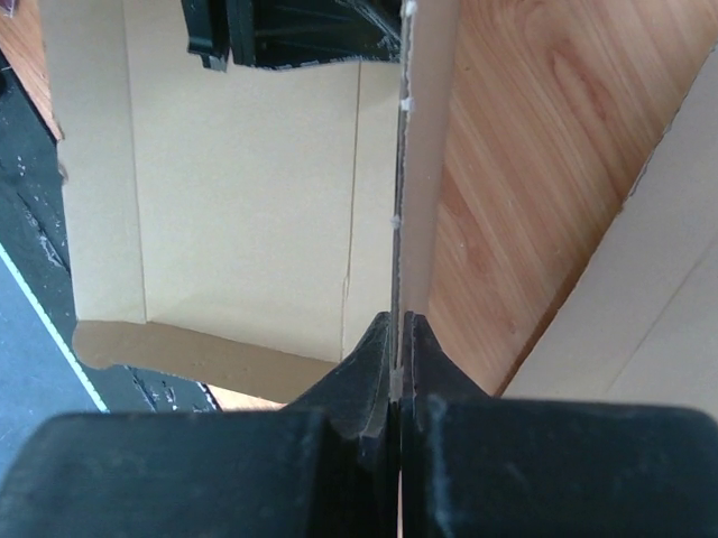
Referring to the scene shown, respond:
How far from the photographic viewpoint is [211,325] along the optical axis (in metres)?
0.395

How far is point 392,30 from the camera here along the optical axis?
0.225 meters

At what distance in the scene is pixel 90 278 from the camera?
38.6cm

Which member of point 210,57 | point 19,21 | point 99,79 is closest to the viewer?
point 210,57

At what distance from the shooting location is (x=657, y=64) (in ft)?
0.792

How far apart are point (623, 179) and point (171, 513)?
0.955ft

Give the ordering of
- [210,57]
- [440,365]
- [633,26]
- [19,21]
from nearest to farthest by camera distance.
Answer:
[440,365], [210,57], [633,26], [19,21]

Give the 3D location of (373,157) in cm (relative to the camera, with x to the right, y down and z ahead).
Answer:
(1.0, -7.4, 31.8)

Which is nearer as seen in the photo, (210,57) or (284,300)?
(210,57)

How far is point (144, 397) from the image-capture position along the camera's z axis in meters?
0.452

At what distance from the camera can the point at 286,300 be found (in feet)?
1.203

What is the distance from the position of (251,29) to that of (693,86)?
223mm

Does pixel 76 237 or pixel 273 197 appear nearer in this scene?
pixel 273 197

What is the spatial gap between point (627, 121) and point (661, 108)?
0.018 m

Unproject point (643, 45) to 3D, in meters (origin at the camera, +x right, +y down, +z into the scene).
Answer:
(0.151, -0.119, 0.242)

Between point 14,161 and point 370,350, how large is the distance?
0.451 m

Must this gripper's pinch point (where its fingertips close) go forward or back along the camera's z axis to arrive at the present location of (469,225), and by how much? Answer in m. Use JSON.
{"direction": "forward", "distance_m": 0.154}

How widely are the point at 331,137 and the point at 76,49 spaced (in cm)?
18.8

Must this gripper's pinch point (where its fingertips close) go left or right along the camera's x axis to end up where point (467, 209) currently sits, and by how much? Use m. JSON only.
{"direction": "right", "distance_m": 0.063}

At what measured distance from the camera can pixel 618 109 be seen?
0.254 metres

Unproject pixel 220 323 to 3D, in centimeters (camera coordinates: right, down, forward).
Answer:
(-10.9, 4.3, 39.2)

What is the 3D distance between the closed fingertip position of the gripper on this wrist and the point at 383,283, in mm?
195

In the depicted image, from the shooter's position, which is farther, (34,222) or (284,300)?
(34,222)

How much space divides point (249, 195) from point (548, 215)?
0.204m

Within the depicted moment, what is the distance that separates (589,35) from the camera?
250mm

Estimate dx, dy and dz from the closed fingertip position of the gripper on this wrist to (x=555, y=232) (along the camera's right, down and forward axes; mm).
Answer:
(114, -39, 135)

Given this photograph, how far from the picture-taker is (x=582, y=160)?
10.54 inches
